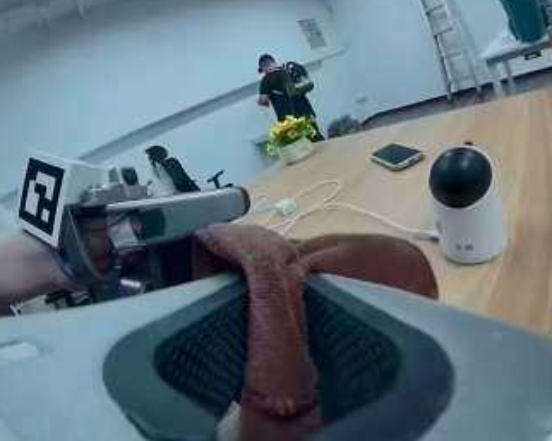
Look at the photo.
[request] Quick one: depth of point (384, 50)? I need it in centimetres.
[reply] 329.8 cm
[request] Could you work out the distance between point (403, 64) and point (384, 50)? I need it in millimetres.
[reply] 392 mm
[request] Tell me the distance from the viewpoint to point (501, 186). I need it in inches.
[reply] 11.3 in
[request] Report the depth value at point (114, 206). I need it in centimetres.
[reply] 16.8 cm
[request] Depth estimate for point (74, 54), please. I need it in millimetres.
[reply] 1977 mm
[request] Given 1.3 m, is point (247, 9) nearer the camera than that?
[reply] no
